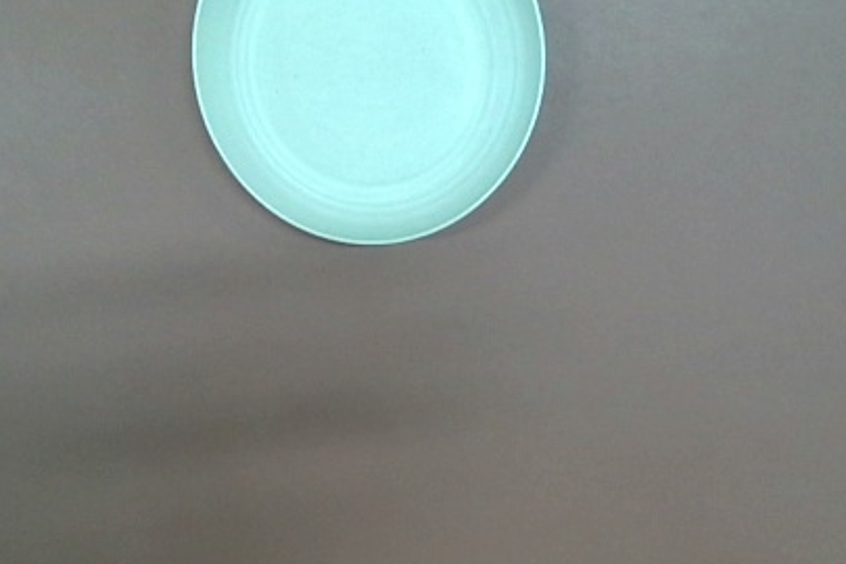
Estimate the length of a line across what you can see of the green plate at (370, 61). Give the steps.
Physical size ≈ 22.6 cm
Edges: (191, 69), (546, 69)
Size in pixels = 546 - 191 = 355 px
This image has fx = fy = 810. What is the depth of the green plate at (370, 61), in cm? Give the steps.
Distance = focal length × physical size / size in pixels = 810 × 22.6 / 355 = 51.6 cm
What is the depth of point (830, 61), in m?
0.52
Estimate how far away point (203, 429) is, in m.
0.62
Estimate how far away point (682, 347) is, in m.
0.59
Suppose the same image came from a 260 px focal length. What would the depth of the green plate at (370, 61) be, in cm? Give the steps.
Distance = focal length × physical size / size in pixels = 260 × 22.6 / 355 = 16.6 cm
